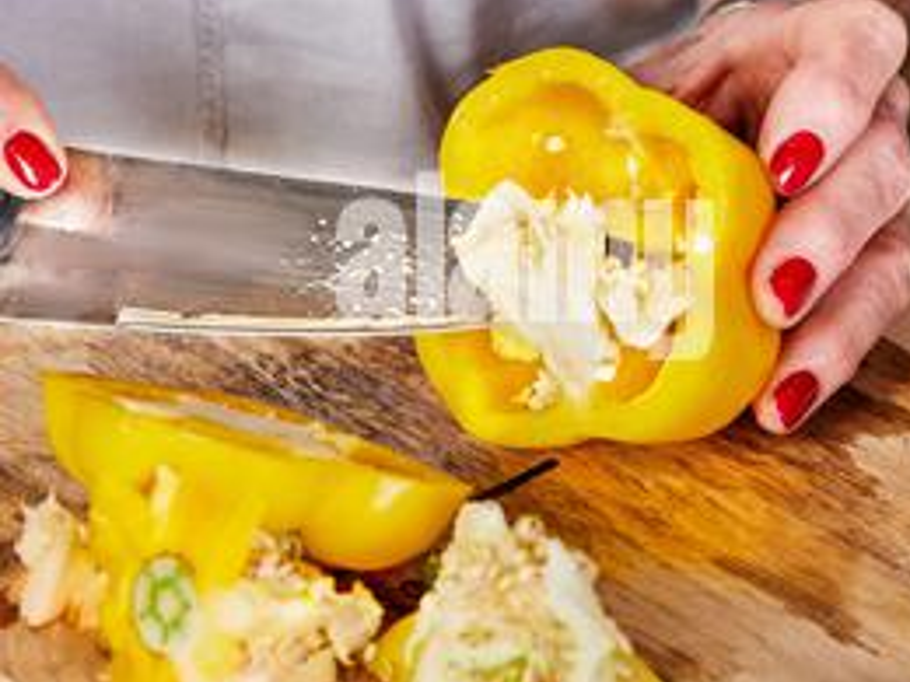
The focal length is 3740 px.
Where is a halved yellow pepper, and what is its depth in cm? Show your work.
Location: (243, 477)
Edge pixels: (50, 431), (446, 526)
Size in pixels = sqrt((446 - 50)^2 + (526 - 431)^2) = 407 px
Real size ≈ 9.0 cm
Depth = focal length * real size / size in pixels = 3740 * 9.0 / 407 = 82.7 cm
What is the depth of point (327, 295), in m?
0.900
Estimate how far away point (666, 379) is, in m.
0.889
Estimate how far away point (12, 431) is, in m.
0.905
